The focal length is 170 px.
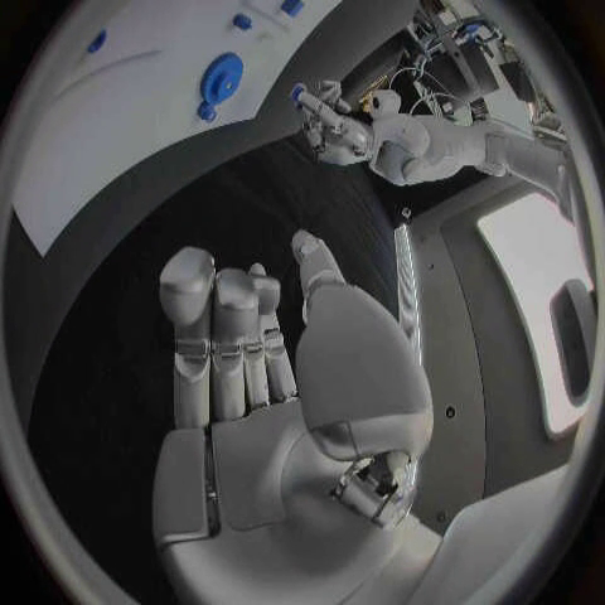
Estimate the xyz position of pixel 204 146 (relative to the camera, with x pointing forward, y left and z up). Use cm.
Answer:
(22.8, 16.7, 22.3)

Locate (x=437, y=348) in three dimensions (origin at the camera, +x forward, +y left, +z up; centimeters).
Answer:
(121.1, -126.2, -33.4)

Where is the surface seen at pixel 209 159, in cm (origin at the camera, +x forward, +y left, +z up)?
(27.3, 18.1, 23.4)

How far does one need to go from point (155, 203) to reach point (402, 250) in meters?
2.729

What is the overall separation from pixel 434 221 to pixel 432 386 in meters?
1.876

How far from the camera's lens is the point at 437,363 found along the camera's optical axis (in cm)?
115.3

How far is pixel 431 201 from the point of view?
1993 millimetres

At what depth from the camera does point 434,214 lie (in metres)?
1.927

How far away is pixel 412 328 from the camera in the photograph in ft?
4.978

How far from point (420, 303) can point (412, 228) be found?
1.223 m

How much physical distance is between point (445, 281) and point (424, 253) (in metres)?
0.539

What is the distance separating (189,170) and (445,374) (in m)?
1.780

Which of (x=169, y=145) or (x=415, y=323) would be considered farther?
(x=415, y=323)

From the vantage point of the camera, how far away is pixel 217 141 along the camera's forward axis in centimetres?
24.8

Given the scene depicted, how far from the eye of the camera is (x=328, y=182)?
1345 millimetres

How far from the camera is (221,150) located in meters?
0.283

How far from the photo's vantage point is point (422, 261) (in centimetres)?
178.9

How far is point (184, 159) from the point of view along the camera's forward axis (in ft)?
0.675

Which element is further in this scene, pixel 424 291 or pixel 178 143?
pixel 424 291

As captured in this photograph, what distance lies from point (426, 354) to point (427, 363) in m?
0.073

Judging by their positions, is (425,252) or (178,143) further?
(425,252)
